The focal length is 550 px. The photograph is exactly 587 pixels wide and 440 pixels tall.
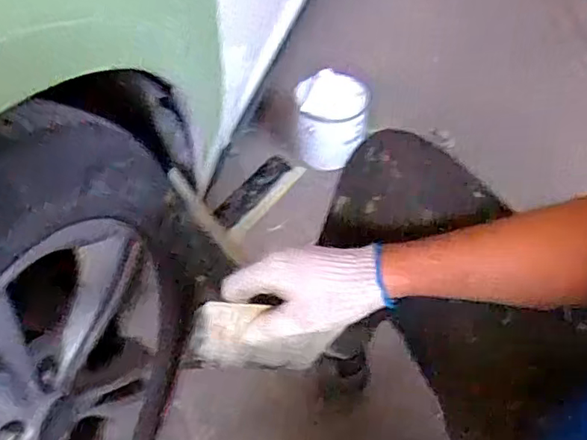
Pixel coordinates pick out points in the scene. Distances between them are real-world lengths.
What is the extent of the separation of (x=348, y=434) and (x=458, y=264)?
1.693 ft

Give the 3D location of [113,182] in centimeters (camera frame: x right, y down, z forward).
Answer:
(-18.1, -3.8, 55.5)

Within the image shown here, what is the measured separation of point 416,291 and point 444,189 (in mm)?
122

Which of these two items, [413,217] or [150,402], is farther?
[150,402]

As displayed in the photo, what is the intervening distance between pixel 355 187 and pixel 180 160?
32.4cm

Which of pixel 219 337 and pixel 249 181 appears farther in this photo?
pixel 249 181

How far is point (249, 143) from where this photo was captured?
1.146m

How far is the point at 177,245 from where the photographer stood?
0.694m

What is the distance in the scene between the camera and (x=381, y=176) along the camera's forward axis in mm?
523

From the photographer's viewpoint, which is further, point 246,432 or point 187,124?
point 246,432

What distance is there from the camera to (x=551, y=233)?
430 millimetres

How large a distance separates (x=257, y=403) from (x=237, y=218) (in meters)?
0.429

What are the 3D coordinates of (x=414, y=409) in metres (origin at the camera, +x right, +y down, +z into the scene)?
(0.189, 0.297, 0.861)

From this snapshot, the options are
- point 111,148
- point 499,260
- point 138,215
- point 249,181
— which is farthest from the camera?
point 249,181

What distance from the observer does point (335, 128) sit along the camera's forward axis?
113.5cm

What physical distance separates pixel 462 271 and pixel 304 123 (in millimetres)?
754

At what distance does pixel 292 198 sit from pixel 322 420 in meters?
0.490

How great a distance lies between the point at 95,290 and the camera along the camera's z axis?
586mm

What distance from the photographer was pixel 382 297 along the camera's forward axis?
17.21 inches

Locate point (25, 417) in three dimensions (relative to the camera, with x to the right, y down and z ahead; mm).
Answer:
(-252, 186, 518)

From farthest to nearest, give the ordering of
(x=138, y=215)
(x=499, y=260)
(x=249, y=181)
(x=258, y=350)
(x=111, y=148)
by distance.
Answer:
(x=249, y=181) > (x=138, y=215) > (x=111, y=148) > (x=258, y=350) > (x=499, y=260)

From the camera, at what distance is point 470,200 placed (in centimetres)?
51.5

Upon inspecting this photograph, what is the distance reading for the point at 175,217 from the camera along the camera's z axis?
67.6cm
